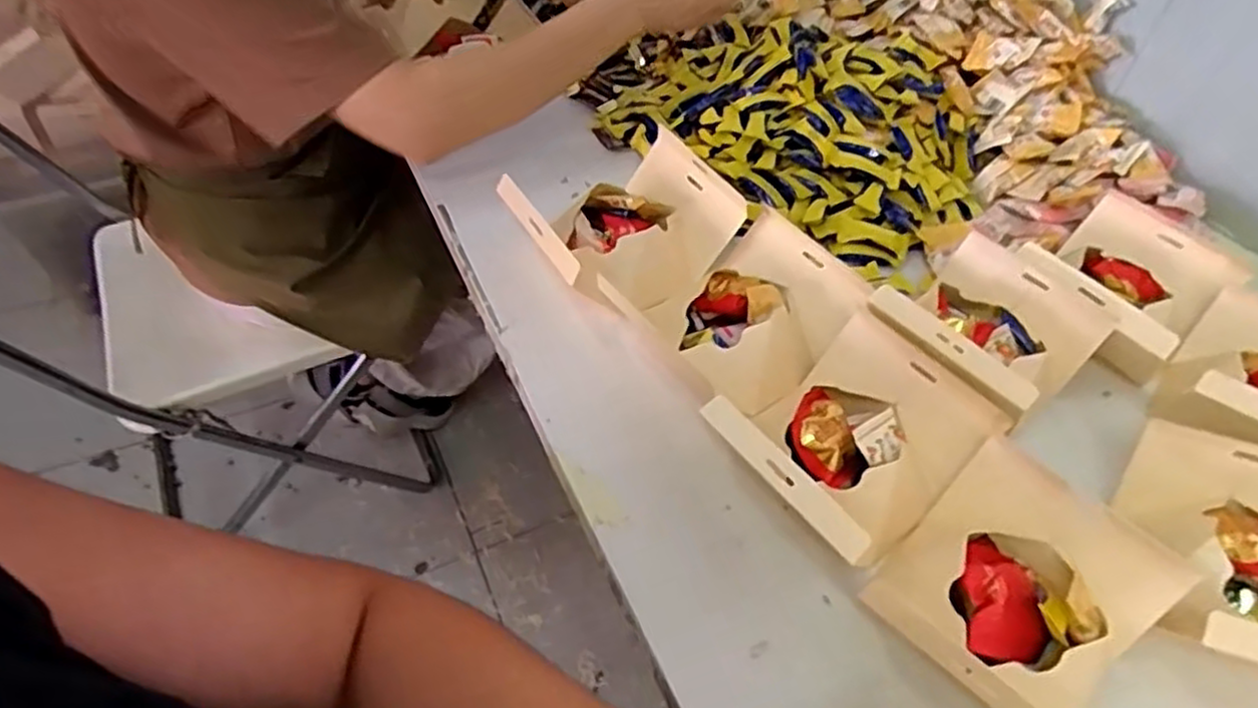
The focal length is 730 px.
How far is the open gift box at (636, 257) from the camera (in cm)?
60.9
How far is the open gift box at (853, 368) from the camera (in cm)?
48.7
